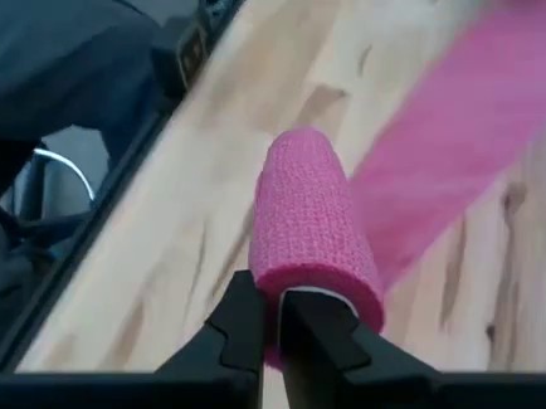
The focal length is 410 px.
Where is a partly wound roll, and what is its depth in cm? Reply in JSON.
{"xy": [310, 247], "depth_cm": 9.5}
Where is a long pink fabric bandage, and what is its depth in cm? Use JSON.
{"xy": [479, 107], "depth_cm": 34.9}
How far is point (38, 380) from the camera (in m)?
0.035
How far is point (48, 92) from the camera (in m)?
0.572
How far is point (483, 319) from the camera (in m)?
0.267
